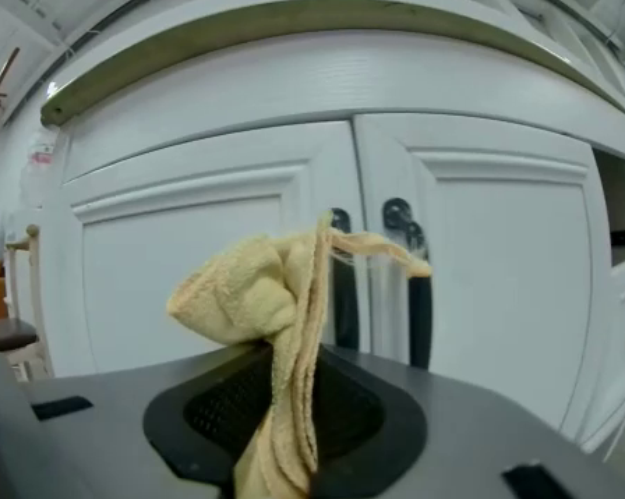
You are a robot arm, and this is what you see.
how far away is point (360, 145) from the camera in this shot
Roughly 5.1 inches from the viewpoint.
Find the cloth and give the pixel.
(293, 368)
